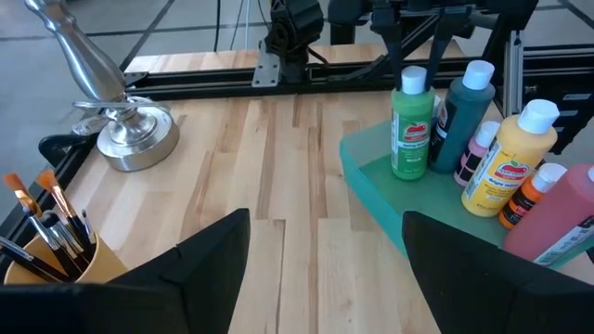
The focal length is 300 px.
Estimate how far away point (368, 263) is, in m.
0.364
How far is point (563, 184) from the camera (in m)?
0.269
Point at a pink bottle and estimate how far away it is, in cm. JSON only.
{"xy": [477, 148], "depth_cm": 37.0}
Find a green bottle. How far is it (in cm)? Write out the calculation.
Location: (413, 100)
Edges: (393, 122), (430, 122)
Size in pixels = 430 - 393 = 37 px
Physical size ≈ 4.3 cm
Depth = focal length · physical size / size in pixels = 300 · 4.3 / 37 = 34.9 cm
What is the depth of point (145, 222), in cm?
42.6
